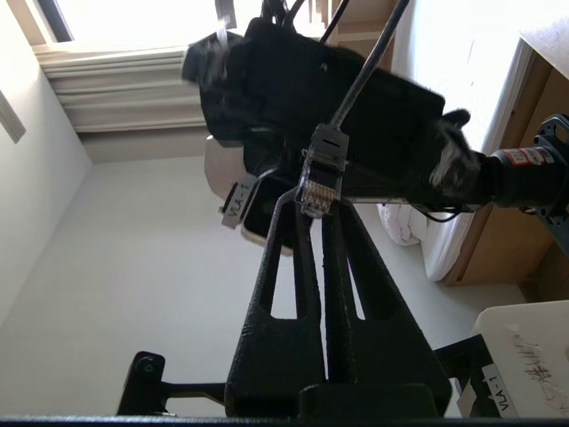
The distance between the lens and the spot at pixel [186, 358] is 173 cm.
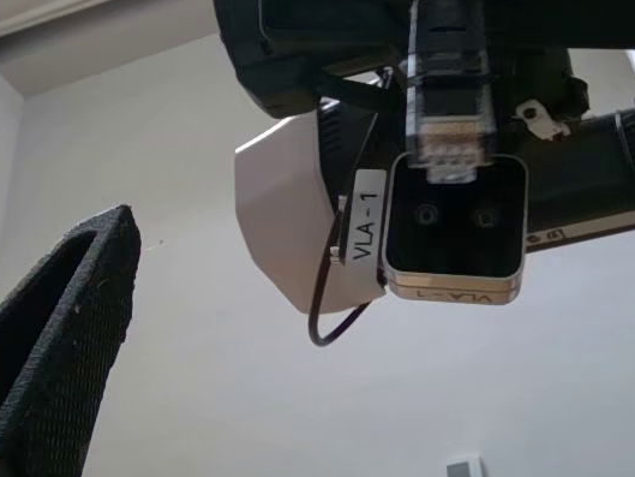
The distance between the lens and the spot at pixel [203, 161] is 243 cm.
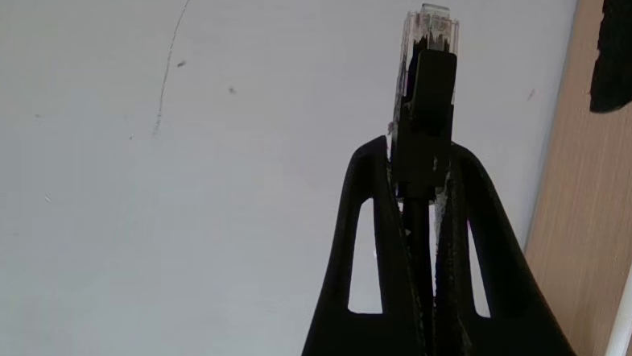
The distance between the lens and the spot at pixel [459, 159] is 11 cm.
